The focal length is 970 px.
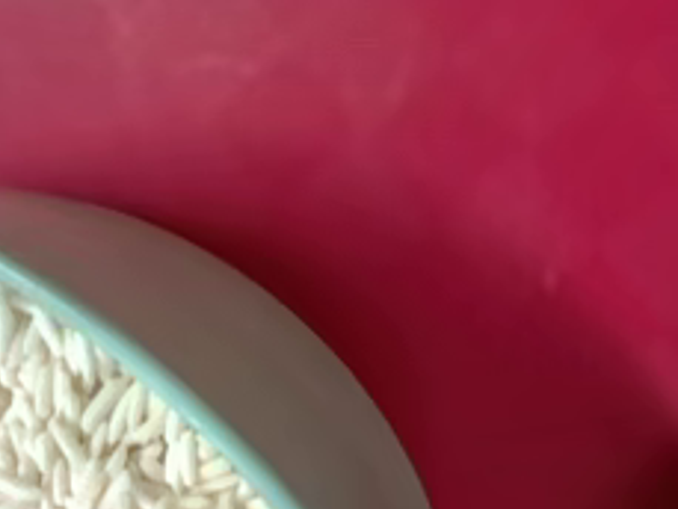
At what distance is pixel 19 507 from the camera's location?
0.353 ft

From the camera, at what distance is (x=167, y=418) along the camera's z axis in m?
0.10

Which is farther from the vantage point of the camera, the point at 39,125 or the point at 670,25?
the point at 39,125

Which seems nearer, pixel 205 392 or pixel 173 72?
pixel 205 392

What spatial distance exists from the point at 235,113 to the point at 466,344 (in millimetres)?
36

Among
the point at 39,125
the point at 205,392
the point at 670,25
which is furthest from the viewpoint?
the point at 39,125

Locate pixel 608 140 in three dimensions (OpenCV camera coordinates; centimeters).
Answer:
(2.8, -1.2, 9.8)

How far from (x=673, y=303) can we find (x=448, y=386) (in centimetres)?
2.7

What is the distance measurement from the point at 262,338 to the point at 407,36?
0.04 meters

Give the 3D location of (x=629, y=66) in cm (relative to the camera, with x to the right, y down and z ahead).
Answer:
(3.0, -1.9, 9.6)

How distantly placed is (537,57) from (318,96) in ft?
0.08

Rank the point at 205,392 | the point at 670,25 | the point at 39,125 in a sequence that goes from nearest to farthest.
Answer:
the point at 205,392 < the point at 670,25 < the point at 39,125

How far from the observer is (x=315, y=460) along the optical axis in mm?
78

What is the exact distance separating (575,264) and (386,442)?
2.8cm

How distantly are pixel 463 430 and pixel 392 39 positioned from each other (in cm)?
4.4

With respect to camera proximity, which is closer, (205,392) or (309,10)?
(205,392)

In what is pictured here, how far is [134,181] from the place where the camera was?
0.374ft

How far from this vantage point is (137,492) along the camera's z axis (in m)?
0.10

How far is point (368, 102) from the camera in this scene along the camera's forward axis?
105mm

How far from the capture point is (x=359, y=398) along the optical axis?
0.11m

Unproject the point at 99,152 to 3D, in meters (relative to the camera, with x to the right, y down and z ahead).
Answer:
(-0.026, -0.011, 0.114)

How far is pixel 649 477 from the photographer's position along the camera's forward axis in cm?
10.4

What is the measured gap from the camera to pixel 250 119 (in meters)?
0.11
